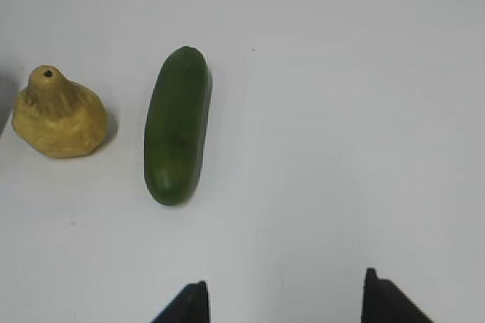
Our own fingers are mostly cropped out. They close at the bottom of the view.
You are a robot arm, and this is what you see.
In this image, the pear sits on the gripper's left.
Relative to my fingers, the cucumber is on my left.
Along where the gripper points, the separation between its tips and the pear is eleven inches.
